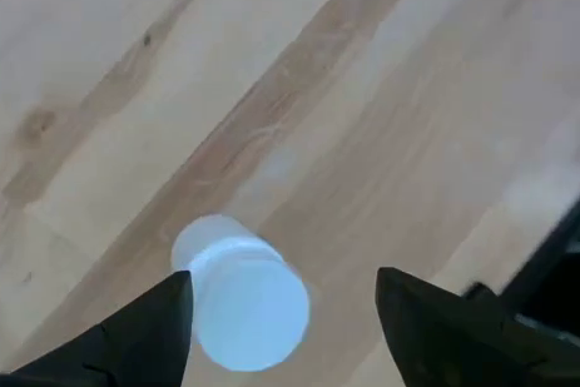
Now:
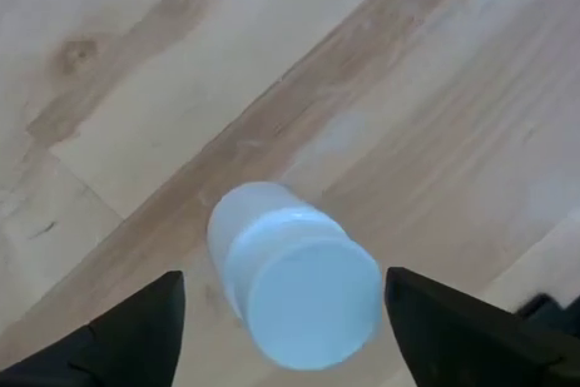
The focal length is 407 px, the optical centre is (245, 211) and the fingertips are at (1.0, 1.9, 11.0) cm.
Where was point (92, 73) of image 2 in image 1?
[54, 139]
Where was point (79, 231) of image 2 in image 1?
[56, 276]
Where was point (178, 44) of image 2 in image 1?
[127, 107]
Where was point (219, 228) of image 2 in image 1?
[179, 260]
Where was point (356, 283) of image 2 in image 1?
[288, 296]
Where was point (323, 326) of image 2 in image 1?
[260, 329]
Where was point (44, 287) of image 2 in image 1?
[29, 330]
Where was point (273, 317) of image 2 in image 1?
[219, 327]
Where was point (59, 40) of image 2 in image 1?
[24, 115]
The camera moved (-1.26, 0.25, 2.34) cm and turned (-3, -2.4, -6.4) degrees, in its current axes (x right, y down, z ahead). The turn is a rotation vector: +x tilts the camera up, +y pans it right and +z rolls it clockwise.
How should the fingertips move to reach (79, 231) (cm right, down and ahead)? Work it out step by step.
Match in image 1: (56, 276)
Lens distortion: small
With the camera's turn undone = (56, 276) rotated by (3, 2.4, 6.4) degrees = (73, 233)
Parallax in x = 73 - 79 = -6 px, too small to triangulate
Depth ~ 14.7 cm
Right of the camera = (x - centre x) * depth / focal length = (79 - 245) * 14.7 / 407 = -6.0 cm
Down from the camera = (y - centre y) * depth / focal length = (231 - 211) * 14.7 / 407 = 0.7 cm
Offset = (right, down, depth) - fingertips = (-6.0, 0.7, 14.7) - (1.0, 1.9, 11.0) = (-7.0, -1.2, 3.7) cm
Would the fingertips close on that exact spot? no
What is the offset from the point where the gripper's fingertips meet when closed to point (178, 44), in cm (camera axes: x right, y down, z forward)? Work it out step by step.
Match in image 1: (127, 107)
Lens distortion: small
With the camera's turn undone = (127, 107) rotated by (3, 2.4, 6.4) degrees = (157, 74)
Parallax in y = 74 - 44 = 30 px
Pixels from centre = 74 - 211 = -137 px
Depth = (focal length * move down - pixels from centre * move ahead) / parallax = (407 * 0.25 - (-137) * 2.34) / 30 = (101.75 - (-320.58)) / 30 = 422.33 / 30 = 14.1 cm
Right of the camera = (x - centre x) * depth / focal length = (178 - 245) * 14.1 / 407 = -2.3 cm
Down from the camera = (y - centre y) * depth / focal length = (44 - 211) * 14.1 / 407 = -5.8 cm
Offset = (right, down, depth) - fingertips = (-2.3, -5.8, 14.1) - (1.0, 1.9, 11.0) = (-3.3, -7.7, 3.1) cm
Would the fingertips close on that exact spot? no
